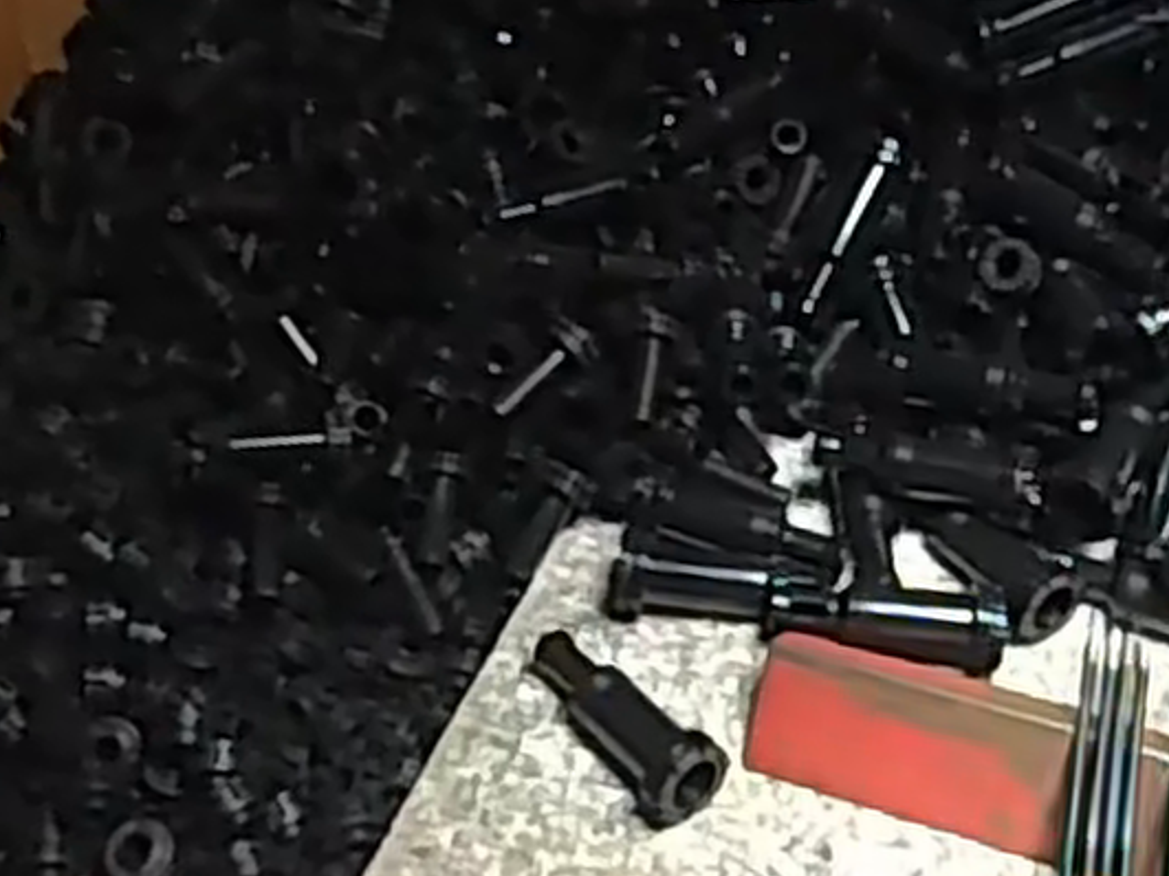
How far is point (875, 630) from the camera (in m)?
0.461
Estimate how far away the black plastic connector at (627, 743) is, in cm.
45.9
